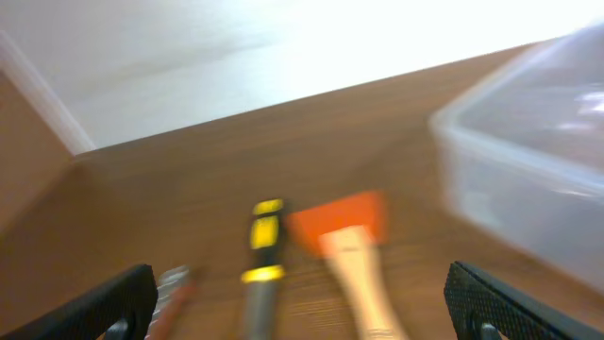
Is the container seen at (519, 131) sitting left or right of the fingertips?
Right.
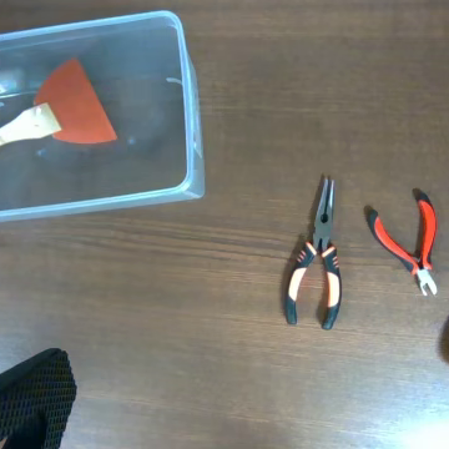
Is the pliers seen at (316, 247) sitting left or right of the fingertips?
Right.
